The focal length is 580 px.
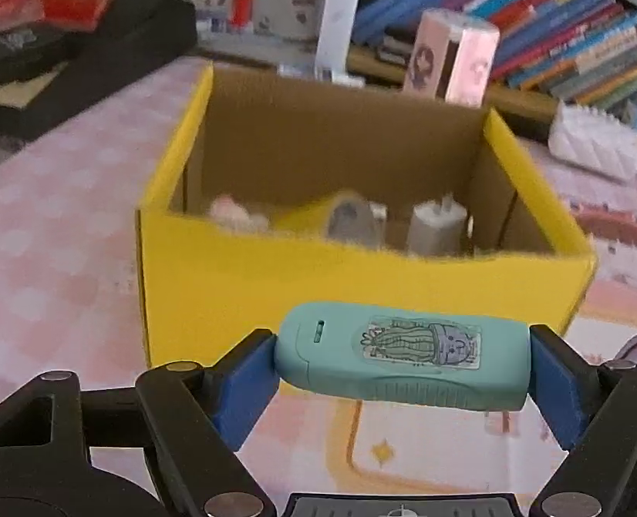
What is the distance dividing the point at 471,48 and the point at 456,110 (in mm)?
108

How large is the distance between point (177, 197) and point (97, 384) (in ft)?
0.392

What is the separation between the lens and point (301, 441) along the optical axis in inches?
12.10

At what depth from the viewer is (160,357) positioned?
1.028 feet

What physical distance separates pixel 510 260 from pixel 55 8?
0.723m

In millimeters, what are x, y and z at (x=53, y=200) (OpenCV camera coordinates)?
(-225, -43, 449)

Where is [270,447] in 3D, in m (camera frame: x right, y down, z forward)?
(-0.028, 0.103, 0.302)

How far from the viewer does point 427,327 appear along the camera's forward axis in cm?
13.7

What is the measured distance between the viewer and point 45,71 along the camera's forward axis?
61.5 centimetres

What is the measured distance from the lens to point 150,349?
309 millimetres

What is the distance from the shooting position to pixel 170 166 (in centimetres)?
29.5

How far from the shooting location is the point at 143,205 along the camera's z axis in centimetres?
25.9

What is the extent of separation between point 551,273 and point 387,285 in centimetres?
8.7

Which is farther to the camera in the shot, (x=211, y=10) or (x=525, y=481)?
(x=211, y=10)

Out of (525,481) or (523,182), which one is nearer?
(525,481)

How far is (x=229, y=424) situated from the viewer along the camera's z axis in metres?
0.108

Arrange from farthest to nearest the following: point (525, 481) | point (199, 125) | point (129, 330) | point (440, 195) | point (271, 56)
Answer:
point (271, 56)
point (440, 195)
point (199, 125)
point (129, 330)
point (525, 481)

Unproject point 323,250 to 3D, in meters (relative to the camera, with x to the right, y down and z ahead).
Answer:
(0.002, -0.003, 0.267)

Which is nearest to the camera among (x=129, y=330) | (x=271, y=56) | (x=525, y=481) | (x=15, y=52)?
(x=525, y=481)

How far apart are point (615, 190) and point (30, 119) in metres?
0.694

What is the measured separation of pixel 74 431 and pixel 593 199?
2.115 ft

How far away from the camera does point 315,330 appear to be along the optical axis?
5.49 inches

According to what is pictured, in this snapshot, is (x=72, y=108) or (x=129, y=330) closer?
(x=129, y=330)
